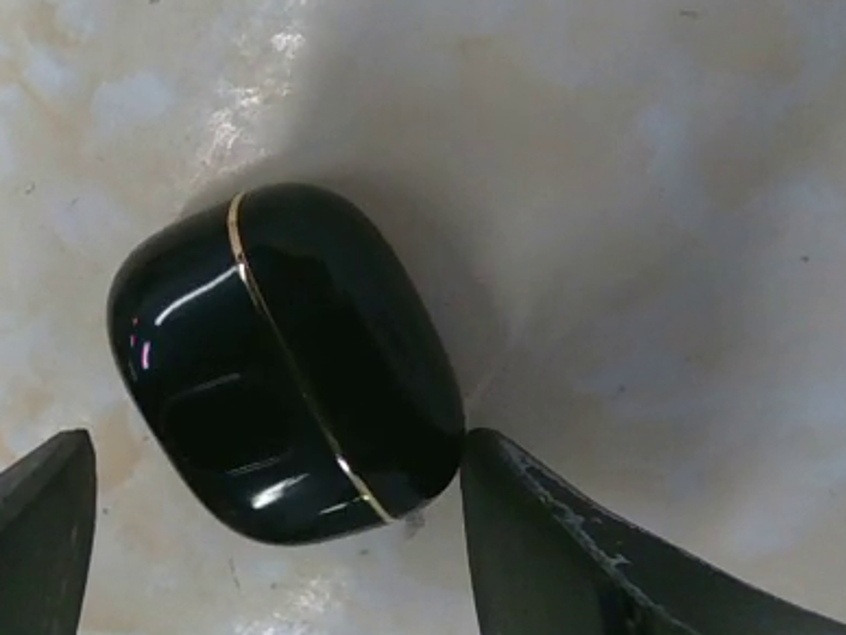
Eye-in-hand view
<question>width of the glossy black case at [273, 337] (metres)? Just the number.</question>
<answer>0.042</answer>
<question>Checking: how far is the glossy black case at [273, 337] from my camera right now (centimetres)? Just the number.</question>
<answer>12.5</answer>
